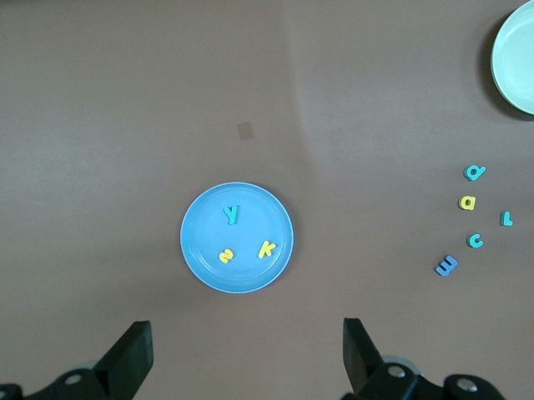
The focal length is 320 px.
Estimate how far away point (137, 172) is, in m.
0.580
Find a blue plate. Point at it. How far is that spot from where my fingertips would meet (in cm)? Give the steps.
Where the fingertips would meet: pixel (249, 325), depth ≈ 16.4 cm
Blue plate: pixel (238, 271), depth ≈ 58.9 cm
Forward = object depth − fingertip depth = 58.9 − 16.4 = 42.5 cm
Right of the fingertips ≈ -4.7 cm
Down from the fingertips ≈ 6.1 cm
Distance = √(forward² + right² + down²) = √(42.5² + (-4.7)² + 6.1²) = 43.2 cm
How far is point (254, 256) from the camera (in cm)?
58.8
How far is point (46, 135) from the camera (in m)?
0.574
